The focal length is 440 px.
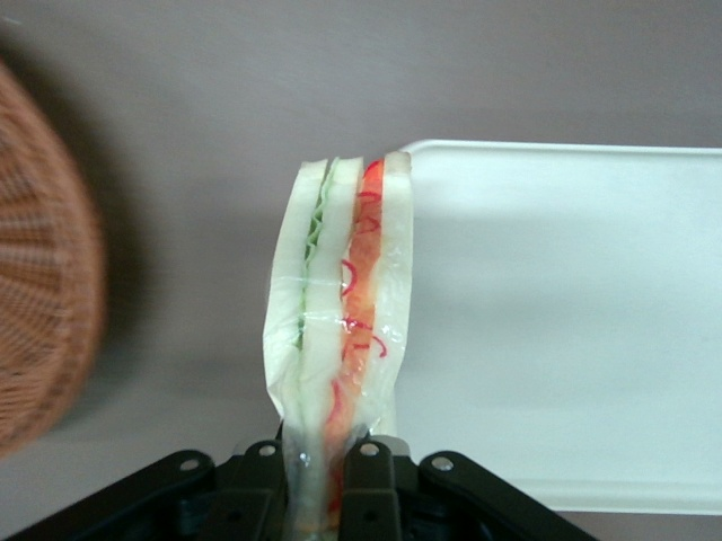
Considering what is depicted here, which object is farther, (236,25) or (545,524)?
(236,25)

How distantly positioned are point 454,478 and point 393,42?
234 mm

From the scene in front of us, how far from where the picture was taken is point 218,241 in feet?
0.931

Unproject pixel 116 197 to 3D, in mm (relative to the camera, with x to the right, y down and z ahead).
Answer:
(-157, -50, 276)

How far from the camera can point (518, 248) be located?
0.282 metres

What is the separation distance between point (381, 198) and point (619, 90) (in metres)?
0.187

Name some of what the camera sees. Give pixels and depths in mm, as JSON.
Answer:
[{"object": "sandwich", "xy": [339, 306], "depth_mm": 137}]

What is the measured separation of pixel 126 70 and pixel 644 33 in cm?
29.8

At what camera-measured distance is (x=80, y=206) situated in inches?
8.79

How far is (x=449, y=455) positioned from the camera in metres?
0.110

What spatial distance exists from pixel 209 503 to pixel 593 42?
29.0 cm

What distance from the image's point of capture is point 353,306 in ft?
0.448

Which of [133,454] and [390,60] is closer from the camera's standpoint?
[390,60]

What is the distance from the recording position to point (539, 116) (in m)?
0.260

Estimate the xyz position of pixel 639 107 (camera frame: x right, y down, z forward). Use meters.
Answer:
(0.163, -0.100, 0.257)

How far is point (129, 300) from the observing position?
0.969 feet

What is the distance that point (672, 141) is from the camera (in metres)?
0.262

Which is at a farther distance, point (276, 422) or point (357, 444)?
point (276, 422)
